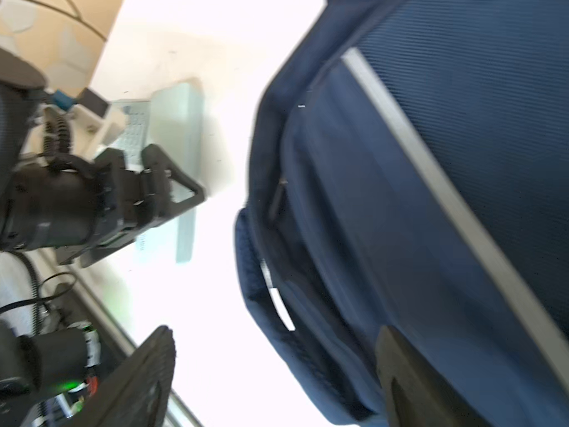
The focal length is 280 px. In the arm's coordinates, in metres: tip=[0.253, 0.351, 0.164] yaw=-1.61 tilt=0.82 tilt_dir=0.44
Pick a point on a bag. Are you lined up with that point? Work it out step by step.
Bag: pixel (515, 155)
Going straight down, the gripper lands at: (331, 304)
Offset right in the picture ≈ 0.097 m
Offset up in the picture ≈ 0.071 m
Picture right, in the arm's axes = (cos(yaw), sin(yaw)) = (cos(-1.61), sin(-1.61)) = (-0.039, -0.999)
Picture up, in the arm's axes = (-sin(yaw), cos(yaw)) = (0.999, -0.039)
Move = offset right · picture right + offset up · picture up = 0.097 · (-0.039, -0.999) + 0.071 · (0.999, -0.039) = (0.067, -0.100) m
New position = tip + move = (0.253, 0.351) + (0.067, -0.100) = (0.320, 0.251) m
Distance to move = √(0.067² + (-0.100)²) = 0.120 m
Lined up (within 0.02 m)? 0.120 ≥ 0.02, so no
